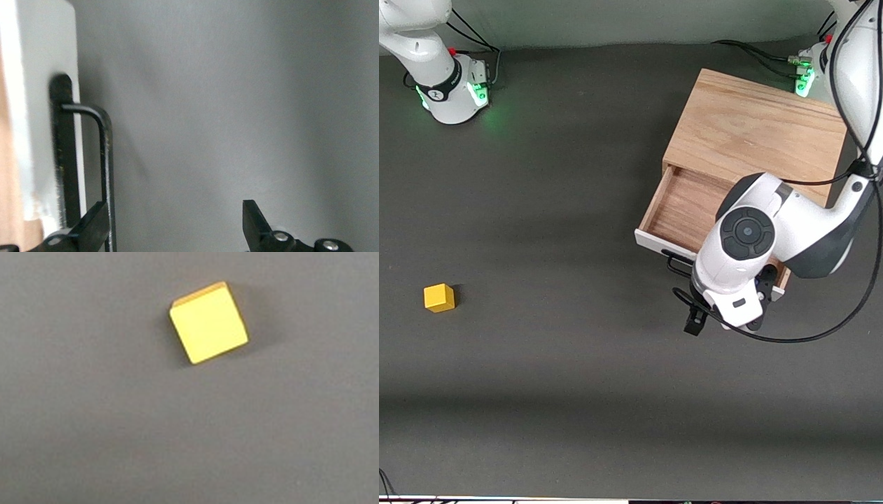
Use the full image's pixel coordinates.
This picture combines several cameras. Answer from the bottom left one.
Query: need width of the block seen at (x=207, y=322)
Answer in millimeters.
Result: about 56 millimeters
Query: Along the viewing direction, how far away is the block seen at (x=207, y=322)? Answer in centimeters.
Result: about 53.2 centimeters
